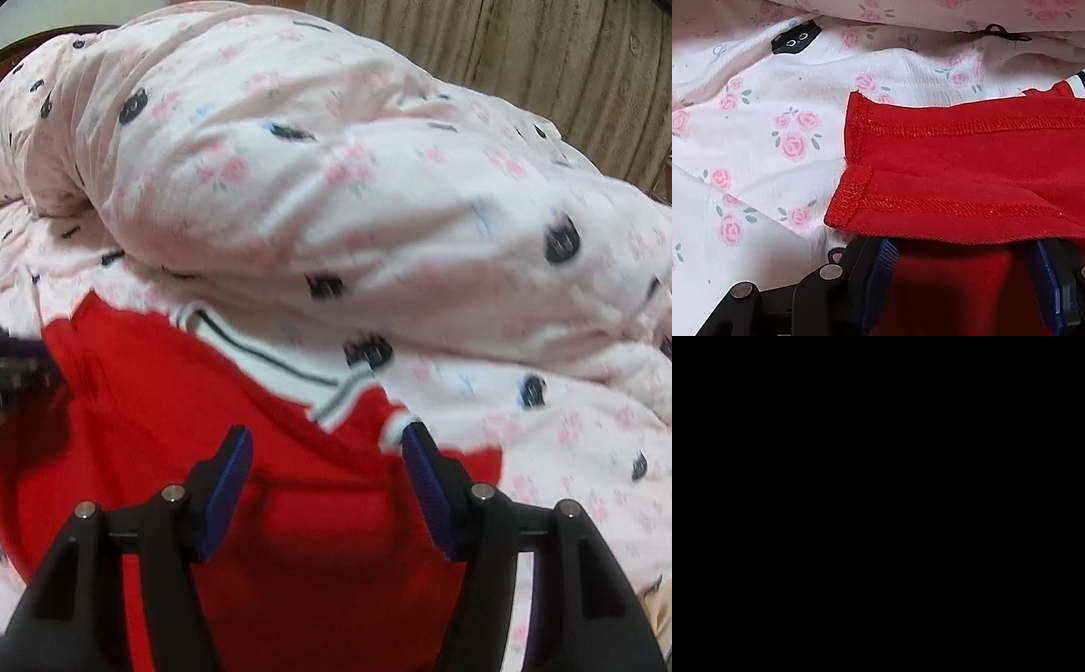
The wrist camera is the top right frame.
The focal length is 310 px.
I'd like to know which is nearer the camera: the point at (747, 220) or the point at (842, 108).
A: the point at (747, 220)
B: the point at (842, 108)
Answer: A
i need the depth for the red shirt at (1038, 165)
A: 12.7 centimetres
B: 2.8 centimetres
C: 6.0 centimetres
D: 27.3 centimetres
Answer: A
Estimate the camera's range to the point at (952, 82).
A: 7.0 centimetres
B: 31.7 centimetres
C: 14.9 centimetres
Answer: C
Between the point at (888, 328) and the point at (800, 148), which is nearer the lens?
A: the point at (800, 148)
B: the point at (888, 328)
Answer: B
